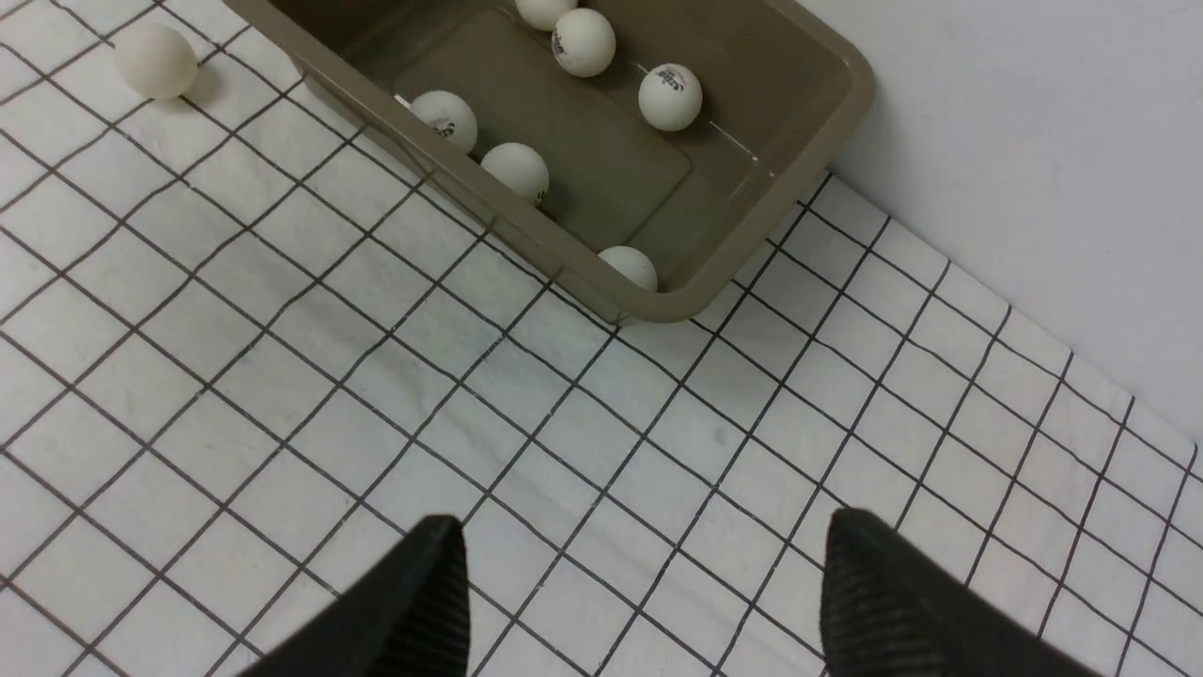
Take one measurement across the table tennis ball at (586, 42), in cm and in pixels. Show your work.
True size ≈ 4.1 cm
Endpoints: (552, 42), (616, 42)
Size in the image = 616 − 552 = 64 px
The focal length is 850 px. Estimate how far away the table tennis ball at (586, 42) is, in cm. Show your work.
Depth = focal length × true size / size in the image = 850 × 4.1 / 64 = 54.5 cm
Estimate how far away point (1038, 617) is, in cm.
49.0
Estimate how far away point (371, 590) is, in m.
0.092
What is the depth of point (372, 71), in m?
0.521
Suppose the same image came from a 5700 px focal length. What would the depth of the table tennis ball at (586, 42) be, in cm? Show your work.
Depth = focal length × true size / size in the image = 5700 × 4.1 / 64 = 365.2 cm
